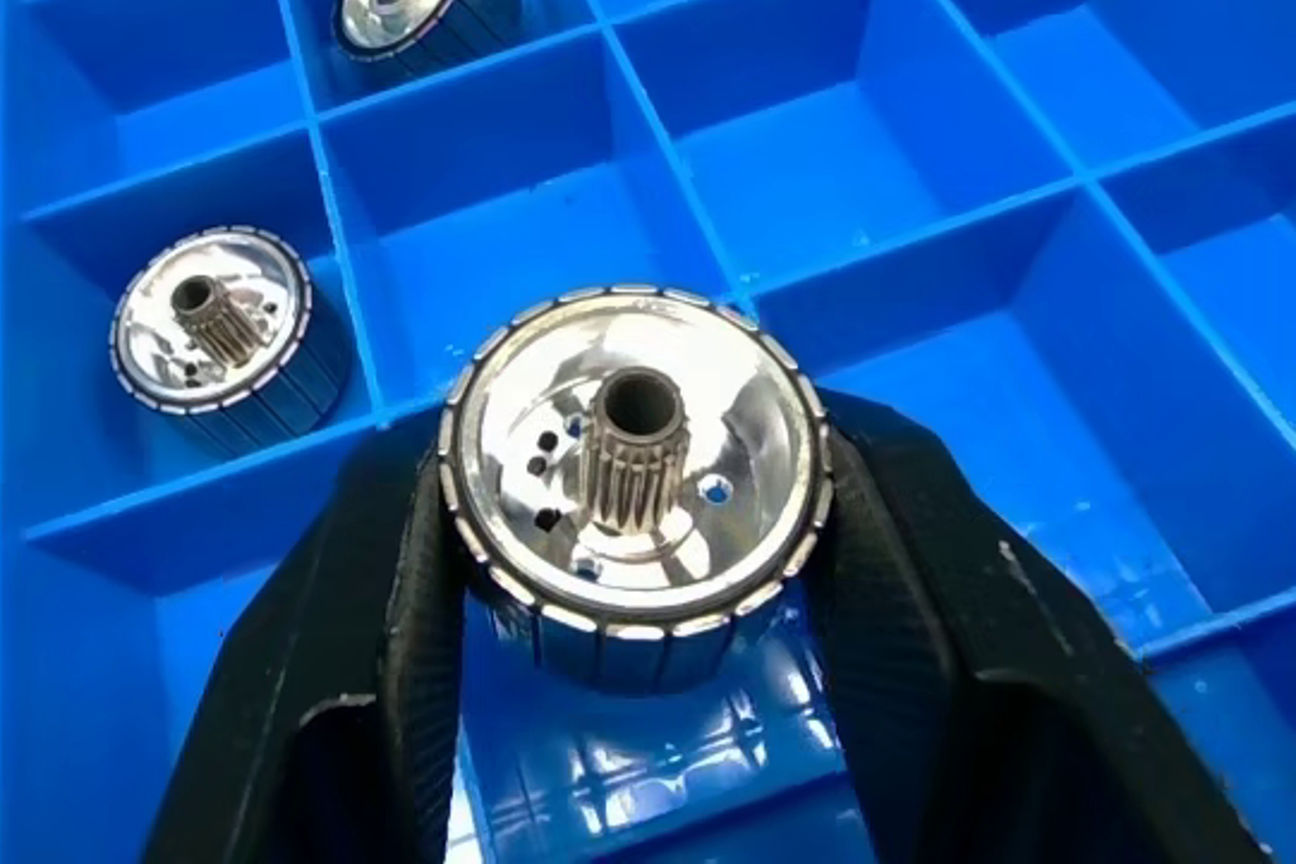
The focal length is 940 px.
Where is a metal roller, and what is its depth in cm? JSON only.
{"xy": [633, 441], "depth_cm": 8.2}
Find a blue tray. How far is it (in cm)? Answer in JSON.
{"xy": [952, 70], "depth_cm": 14.3}
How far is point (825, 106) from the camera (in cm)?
17.1
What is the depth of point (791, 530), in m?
0.082
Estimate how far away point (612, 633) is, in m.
0.080
